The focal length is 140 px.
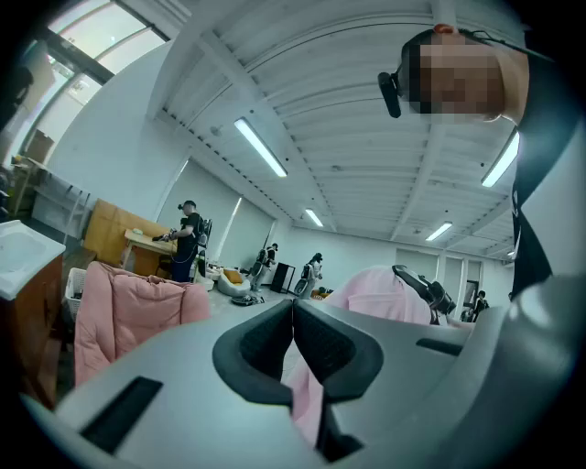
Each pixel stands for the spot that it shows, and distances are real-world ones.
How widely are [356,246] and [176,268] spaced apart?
193.69 inches

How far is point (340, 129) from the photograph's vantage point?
1.560 m

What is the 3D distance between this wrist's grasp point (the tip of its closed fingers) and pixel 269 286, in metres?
5.112

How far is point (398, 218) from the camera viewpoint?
10.429 ft

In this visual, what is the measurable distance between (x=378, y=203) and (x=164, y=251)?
170.74 inches

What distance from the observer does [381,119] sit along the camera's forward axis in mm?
1201

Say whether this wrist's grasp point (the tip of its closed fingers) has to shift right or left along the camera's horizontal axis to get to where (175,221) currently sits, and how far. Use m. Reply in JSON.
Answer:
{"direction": "left", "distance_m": 2.544}

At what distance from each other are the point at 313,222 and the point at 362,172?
123.62 inches

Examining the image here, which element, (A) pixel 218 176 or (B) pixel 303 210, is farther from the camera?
(B) pixel 303 210

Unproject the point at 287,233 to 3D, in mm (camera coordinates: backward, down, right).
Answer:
(-5679, 6, -224)

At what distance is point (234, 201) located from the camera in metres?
3.760

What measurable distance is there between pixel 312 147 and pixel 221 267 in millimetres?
3561

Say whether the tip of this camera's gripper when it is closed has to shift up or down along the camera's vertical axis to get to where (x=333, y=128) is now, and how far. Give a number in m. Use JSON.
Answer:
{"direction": "up", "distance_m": 1.473}

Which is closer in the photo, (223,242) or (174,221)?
(174,221)

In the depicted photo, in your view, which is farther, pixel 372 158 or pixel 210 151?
pixel 210 151

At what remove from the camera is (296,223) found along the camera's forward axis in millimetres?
5658

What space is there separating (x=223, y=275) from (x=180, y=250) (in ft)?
5.427

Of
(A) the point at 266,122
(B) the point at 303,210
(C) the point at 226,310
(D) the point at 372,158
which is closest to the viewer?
(A) the point at 266,122

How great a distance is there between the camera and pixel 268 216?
506.7 cm

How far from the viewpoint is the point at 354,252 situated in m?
4.563

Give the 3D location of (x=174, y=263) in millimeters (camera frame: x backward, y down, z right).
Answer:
(-1576, 428, -1656)

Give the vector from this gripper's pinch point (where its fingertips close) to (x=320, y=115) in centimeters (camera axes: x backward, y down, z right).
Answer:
(-133.8, -155.9, 34.5)

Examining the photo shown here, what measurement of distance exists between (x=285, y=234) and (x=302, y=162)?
3630 mm

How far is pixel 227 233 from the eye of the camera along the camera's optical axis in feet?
12.157

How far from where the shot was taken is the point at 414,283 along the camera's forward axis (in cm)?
20.7

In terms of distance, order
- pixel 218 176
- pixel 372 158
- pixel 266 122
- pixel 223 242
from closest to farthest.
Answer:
pixel 266 122 < pixel 372 158 < pixel 218 176 < pixel 223 242

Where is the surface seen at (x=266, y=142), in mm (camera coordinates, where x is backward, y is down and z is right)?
(-2147, -1583, -446)
